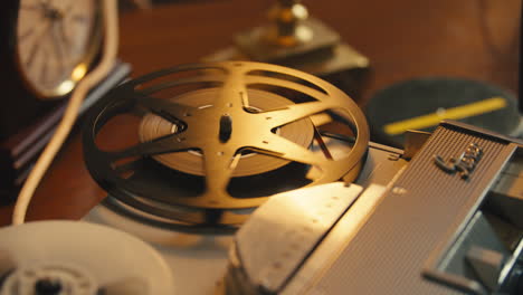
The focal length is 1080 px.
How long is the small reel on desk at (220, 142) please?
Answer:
14.8 cm
